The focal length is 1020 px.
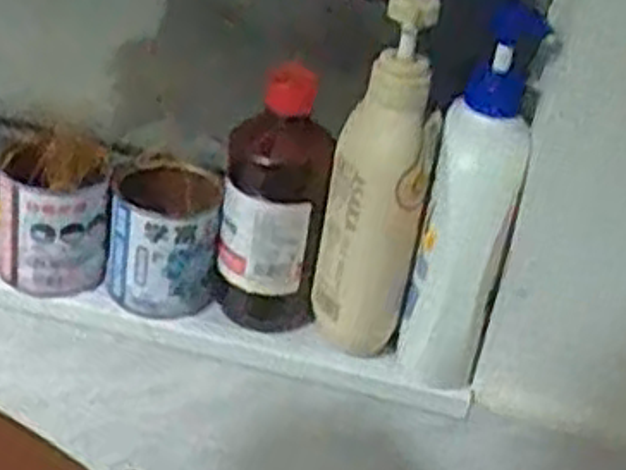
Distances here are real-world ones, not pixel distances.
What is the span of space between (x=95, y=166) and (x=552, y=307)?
31.7cm

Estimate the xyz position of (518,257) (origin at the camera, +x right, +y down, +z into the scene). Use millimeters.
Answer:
(126, 14, 626)

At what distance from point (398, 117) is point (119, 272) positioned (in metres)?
0.219

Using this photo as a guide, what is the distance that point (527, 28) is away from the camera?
603 millimetres

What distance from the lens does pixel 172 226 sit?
25.74 inches

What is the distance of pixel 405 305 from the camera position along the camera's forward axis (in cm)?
66.8

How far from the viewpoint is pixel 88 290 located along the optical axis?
0.693 metres

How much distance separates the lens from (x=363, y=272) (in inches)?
26.08

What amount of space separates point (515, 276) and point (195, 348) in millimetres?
219

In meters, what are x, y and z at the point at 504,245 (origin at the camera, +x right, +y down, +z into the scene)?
(0.118, 0.006, 0.632)

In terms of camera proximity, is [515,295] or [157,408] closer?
[515,295]

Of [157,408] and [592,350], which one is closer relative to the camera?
[592,350]

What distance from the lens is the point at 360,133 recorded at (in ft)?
1.994

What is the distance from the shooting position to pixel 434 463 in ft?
2.281

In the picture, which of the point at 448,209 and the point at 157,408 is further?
the point at 157,408

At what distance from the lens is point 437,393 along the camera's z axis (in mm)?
675

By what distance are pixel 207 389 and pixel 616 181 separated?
0.306 m

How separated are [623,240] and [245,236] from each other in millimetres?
233

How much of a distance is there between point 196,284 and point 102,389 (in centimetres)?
11.5

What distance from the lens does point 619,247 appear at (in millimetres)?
619

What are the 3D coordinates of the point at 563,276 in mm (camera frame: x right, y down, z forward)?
(154, 25, 631)
